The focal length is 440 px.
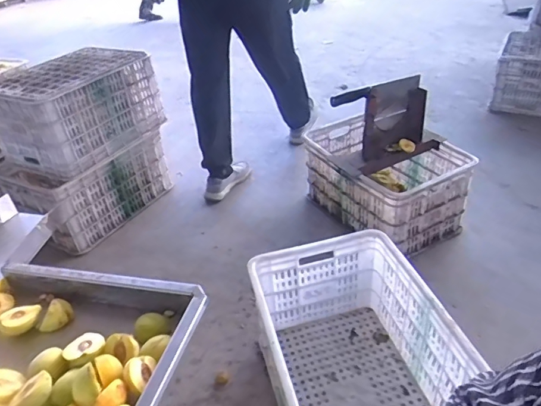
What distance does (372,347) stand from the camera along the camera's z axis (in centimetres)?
111.5

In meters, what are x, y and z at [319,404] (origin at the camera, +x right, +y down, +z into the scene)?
(0.113, 0.460, 1.000)

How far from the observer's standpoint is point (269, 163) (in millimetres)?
1808

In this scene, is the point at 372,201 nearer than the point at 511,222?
Yes

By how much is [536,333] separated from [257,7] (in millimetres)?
1292

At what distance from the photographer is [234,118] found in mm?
2197

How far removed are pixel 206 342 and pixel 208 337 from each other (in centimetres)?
1.3

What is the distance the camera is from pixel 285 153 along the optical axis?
6.141ft

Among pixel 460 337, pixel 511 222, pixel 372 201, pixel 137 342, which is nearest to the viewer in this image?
pixel 137 342

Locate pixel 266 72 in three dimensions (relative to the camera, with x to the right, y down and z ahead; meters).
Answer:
(-0.015, -0.472, 1.588)

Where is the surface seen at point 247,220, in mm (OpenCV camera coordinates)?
(-80, 63, 1572)

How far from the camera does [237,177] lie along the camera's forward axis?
170.0 cm

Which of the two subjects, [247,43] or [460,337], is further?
[247,43]

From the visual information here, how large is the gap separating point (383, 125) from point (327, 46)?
1234mm

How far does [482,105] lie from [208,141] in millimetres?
1180

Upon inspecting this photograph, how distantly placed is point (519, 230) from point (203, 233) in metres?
1.04

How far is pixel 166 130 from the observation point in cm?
245.5

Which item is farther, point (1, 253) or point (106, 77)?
point (106, 77)

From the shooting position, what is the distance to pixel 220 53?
1.56 metres

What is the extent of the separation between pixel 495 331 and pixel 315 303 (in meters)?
0.52

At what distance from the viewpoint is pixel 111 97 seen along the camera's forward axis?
1488 millimetres

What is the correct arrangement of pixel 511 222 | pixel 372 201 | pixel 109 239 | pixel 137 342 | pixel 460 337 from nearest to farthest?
pixel 137 342 → pixel 460 337 → pixel 372 201 → pixel 511 222 → pixel 109 239

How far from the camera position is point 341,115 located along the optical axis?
1995mm
